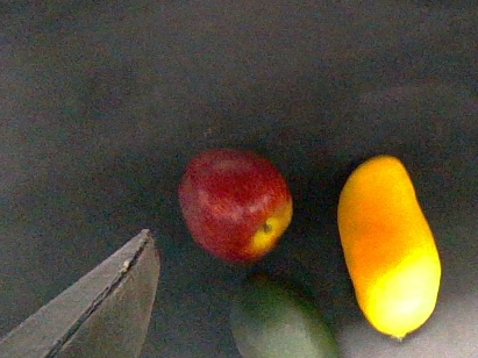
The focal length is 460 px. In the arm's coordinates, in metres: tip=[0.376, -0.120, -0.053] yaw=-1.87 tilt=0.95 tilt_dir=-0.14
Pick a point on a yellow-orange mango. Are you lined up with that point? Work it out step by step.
Yellow-orange mango: pixel (389, 244)
Spot straight below the gripper: (377, 300)
Gap right in the image ≈ 0.007 m
Gap up in the image ≈ 0.031 m
Image right, in the arm's axes = (cos(yaw), sin(yaw)) = (cos(-1.87), sin(-1.87)) = (-0.295, -0.956)
Image up, in the arm's axes = (-sin(yaw), cos(yaw)) = (0.956, -0.295)
Move = gap right × image right + gap up × image up = 0.007 × (-0.295, -0.956) + 0.031 × (0.956, -0.295) = (0.028, -0.016) m
Goal = tip + move = (0.376, -0.120) + (0.028, -0.016) = (0.404, -0.136) m
Length of the move = √(0.028² + (-0.016)²) = 0.032 m
Lined up (within 0.02 m)? 0.032 ≥ 0.02, so no
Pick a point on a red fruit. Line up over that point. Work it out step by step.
Red fruit: pixel (235, 205)
Spot straight below the gripper: (377, 300)
Gap right in the image ≈ -0.080 m
Gap up in the image ≈ 0.054 m
Image right, in the arm's axes = (cos(yaw), sin(yaw)) = (cos(-1.87), sin(-1.87)) = (-0.295, -0.956)
Image up, in the arm's axes = (-sin(yaw), cos(yaw)) = (0.956, -0.295)
Move = gap right × image right + gap up × image up = -0.080 × (-0.295, -0.956) + 0.054 × (0.956, -0.295) = (0.075, 0.061) m
Goal = tip + move = (0.376, -0.120) + (0.075, 0.061) = (0.451, -0.059) m
Length of the move = √(0.075² + 0.061²) = 0.097 m
Lined up already (within 0.02 m)? 0.097 ≥ 0.02, so no
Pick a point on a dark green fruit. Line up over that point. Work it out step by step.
Dark green fruit: pixel (289, 338)
Spot straight below the gripper: (377, 300)
Gap right in the image ≈ -0.050 m
Gap up in the image ≈ -0.021 m
Image right, in the arm's axes = (cos(yaw), sin(yaw)) = (cos(-1.87), sin(-1.87)) = (-0.295, -0.956)
Image up, in the arm's axes = (-sin(yaw), cos(yaw)) = (0.956, -0.295)
Move = gap right × image right + gap up × image up = -0.050 × (-0.295, -0.956) + (-0.021) × (0.956, -0.295) = (-0.005, 0.054) m
Goal = tip + move = (0.376, -0.120) + (-0.005, 0.054) = (0.371, -0.066) m
Length of the move = √((-0.005)² + 0.054²) = 0.054 m
Lined up already (within 0.02 m)? 0.054 ≥ 0.02, so no
